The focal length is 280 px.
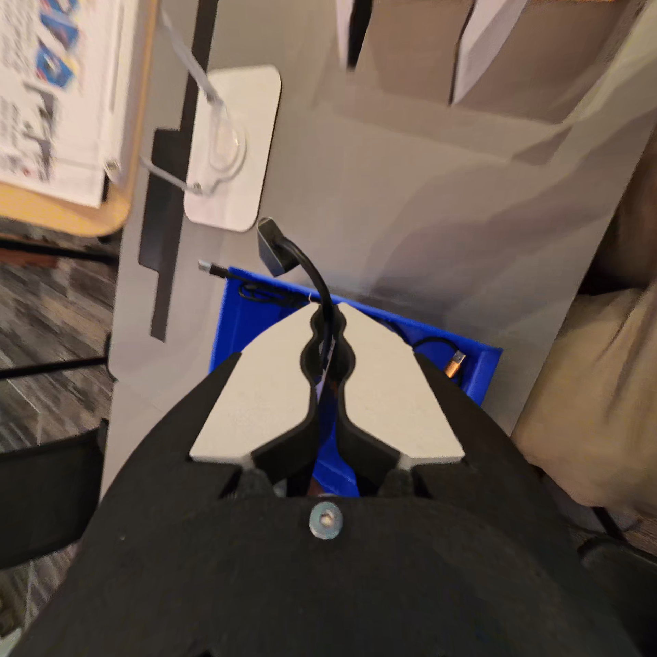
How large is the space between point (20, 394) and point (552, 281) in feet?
13.281

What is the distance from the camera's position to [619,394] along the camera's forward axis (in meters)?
0.254

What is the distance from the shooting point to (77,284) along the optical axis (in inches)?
80.46

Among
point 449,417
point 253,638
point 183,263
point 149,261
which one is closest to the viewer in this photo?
point 253,638

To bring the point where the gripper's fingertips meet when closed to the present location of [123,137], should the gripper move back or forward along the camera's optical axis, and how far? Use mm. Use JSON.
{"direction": "forward", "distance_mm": 132}

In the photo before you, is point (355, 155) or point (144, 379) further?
point (144, 379)

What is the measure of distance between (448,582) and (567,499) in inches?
44.53

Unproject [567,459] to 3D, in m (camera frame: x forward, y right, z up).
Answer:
(0.276, 0.240, -0.131)

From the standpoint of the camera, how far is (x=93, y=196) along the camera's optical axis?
11.33 inches

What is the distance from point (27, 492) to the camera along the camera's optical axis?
2.703 feet

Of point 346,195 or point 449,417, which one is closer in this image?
point 449,417

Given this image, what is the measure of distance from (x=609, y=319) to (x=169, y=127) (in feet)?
2.323

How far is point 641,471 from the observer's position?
244 millimetres

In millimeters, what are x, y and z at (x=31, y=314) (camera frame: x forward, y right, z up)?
(2442, -2633, 126)

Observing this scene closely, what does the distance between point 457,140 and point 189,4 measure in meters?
0.520

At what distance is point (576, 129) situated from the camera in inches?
10.01

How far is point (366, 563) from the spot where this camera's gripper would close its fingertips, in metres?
0.110

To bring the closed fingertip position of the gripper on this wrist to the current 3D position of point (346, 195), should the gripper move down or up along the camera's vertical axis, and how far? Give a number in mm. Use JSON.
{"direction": "up", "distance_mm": 163}

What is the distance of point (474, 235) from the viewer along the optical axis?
0.973 feet

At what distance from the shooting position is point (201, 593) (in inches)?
1.61

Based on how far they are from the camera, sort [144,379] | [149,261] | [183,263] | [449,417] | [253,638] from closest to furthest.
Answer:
[253,638] → [449,417] → [183,263] → [149,261] → [144,379]

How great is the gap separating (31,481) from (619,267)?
1.417 m

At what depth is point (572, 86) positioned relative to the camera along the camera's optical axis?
0.254 meters

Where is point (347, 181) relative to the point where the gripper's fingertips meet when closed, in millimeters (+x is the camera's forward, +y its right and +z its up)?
(214, 24, 180)

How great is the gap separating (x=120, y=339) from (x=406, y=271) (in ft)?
2.080

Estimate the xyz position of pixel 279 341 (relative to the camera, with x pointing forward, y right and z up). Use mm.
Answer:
(100, -18, -5)

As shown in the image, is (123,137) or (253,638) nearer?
(253,638)
